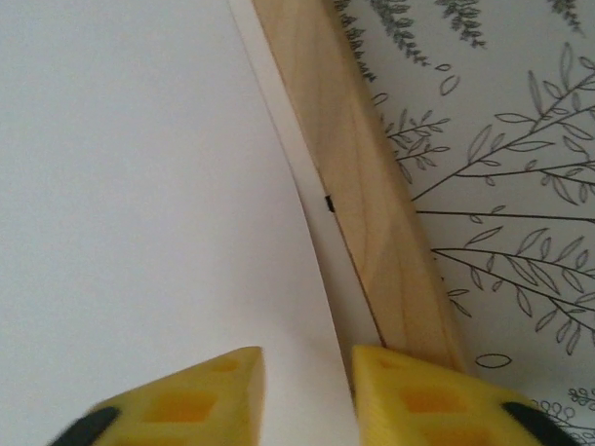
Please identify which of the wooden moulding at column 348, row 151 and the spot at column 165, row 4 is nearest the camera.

wooden moulding at column 348, row 151

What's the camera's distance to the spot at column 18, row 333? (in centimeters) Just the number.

17.9

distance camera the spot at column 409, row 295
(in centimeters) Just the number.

8.9

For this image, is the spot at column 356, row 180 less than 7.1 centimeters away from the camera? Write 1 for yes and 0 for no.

0

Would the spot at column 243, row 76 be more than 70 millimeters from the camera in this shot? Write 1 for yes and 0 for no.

1

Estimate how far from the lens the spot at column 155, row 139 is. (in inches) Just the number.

5.0

